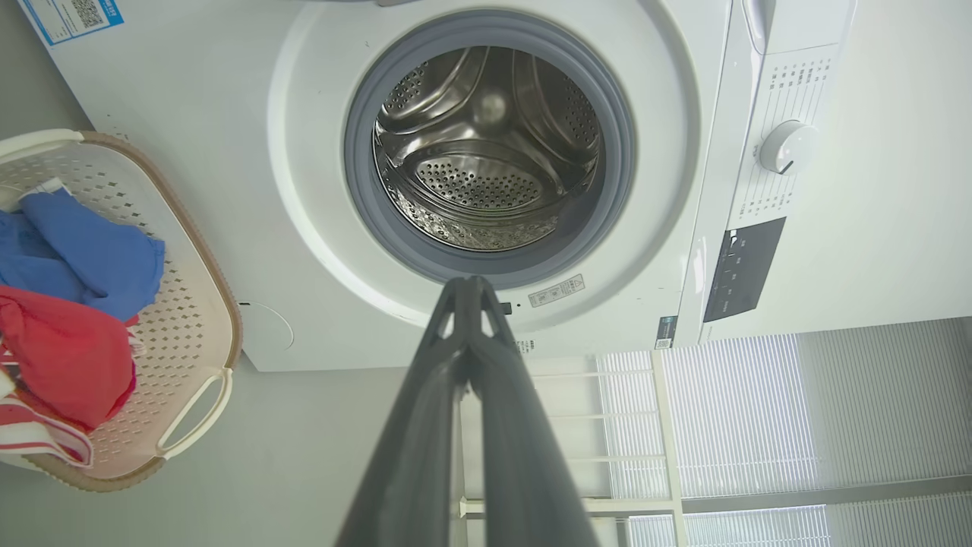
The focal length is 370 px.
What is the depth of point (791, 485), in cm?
169.3
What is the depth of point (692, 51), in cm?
35.4
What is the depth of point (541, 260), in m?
0.520
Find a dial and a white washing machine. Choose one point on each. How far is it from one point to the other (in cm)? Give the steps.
Dial: pixel (787, 150), depth ≈ 39.7 cm
White washing machine: pixel (548, 145), depth ≈ 79.3 cm
Offset across the image ≈ 23.3 cm
Depth offset = 79.3 − 39.7 = 39.6 cm
Total distance = √(offset across the image² + depth offset²) = √(23.3² + 39.6²) = 45.9 cm
